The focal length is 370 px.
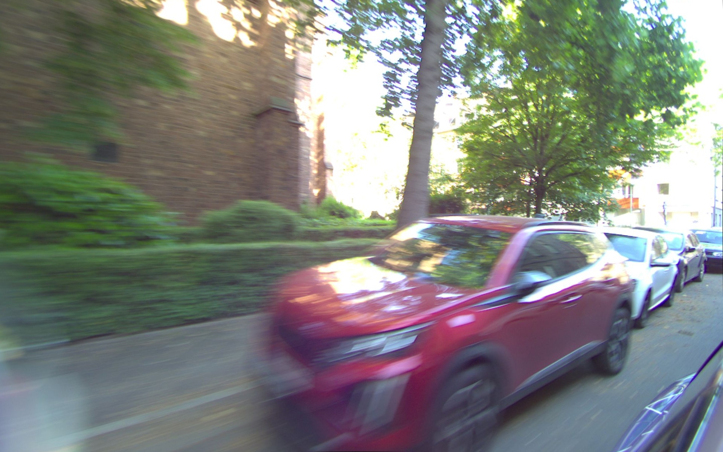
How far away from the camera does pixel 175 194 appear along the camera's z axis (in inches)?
464

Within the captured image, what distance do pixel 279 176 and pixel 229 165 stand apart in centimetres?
178

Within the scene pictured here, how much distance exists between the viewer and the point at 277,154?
12.8 meters

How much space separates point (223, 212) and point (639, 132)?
45.9 ft

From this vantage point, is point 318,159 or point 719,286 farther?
point 318,159

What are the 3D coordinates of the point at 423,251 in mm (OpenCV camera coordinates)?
(595, 257, 3356)

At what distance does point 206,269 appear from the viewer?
489cm

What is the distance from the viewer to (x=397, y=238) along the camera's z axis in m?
3.75

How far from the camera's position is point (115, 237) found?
4.95m

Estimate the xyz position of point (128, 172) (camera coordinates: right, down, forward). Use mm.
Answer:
(-6691, -1393, 10978)

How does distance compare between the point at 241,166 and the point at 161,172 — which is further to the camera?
the point at 241,166

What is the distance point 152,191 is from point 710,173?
4389cm

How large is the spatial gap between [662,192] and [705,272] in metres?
29.7

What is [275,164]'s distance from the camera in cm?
1269

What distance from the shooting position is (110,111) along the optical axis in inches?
230

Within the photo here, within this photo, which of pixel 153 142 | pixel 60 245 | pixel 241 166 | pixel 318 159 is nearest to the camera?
pixel 60 245

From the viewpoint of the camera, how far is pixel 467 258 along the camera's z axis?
4.21 meters

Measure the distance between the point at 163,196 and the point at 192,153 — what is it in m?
1.59

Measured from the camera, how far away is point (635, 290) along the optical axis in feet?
17.9

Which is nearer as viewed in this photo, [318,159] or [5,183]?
[5,183]

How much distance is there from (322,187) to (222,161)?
44.9 ft

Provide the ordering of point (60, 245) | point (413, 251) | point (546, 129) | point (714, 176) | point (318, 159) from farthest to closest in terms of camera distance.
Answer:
point (714, 176) > point (318, 159) > point (546, 129) > point (60, 245) > point (413, 251)

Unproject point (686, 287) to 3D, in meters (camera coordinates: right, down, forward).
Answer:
(8.18, 1.57, 9.28)
